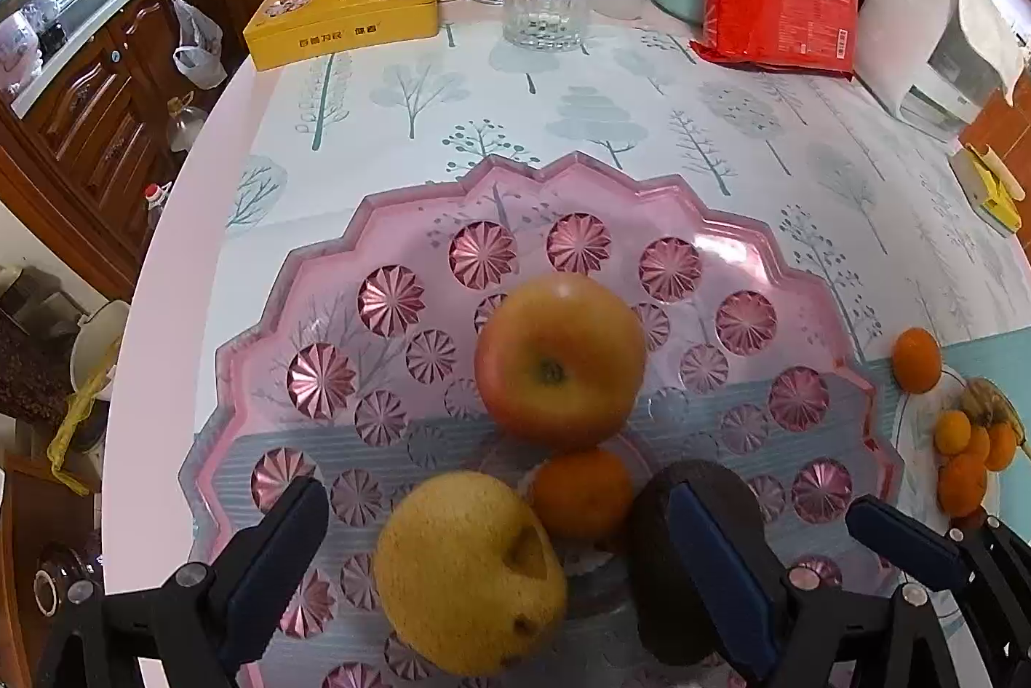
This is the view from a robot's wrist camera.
**Question:** If the wrist turned the camera toward the pink tray near (351, 384), would it be turning left or right?
**Answer:** left

**Question:** If a marble started at the pink tray near (351, 384) and rolled straight toward the right edge of the photo, would it cross the photo's centre line?
**Answer:** yes

